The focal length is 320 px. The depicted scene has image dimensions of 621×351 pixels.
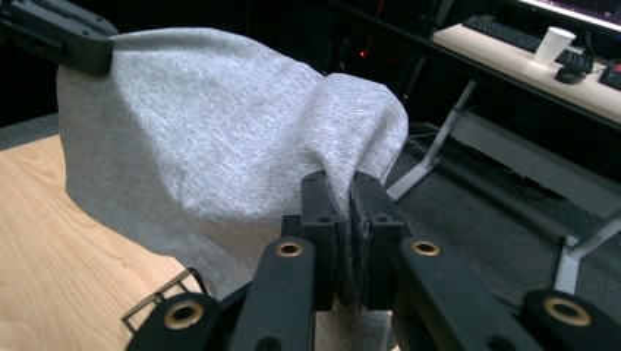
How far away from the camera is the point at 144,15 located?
1.316m

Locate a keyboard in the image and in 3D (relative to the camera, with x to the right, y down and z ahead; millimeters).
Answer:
(506,34), at (686, -494, 1105)

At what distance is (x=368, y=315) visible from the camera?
0.305 ft

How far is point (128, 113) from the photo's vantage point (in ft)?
0.582

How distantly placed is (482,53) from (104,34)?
1039 millimetres

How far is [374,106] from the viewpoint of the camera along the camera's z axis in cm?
15.5

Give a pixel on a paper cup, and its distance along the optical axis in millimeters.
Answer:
(552,44), 942 millimeters

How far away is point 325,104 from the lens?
0.162 meters

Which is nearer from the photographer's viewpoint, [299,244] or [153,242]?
[299,244]

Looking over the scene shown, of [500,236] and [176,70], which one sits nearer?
[176,70]

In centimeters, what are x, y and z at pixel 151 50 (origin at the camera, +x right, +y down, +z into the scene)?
(-9.1, -7.2, 18.2)

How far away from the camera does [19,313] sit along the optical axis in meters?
0.318

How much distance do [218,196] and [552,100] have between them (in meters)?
0.956

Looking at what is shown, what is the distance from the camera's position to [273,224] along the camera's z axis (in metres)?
0.131

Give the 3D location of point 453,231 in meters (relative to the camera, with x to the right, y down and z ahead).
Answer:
(0.643, 0.254, 1.423)

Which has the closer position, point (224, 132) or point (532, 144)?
point (224, 132)

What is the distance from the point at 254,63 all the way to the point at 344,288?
0.147 m

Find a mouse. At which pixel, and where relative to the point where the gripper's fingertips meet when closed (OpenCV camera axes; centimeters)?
(567,72), offset (72.5, -30.0, 78.8)

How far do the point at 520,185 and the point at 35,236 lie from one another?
206.3 centimetres

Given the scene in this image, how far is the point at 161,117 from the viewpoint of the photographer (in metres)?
0.174
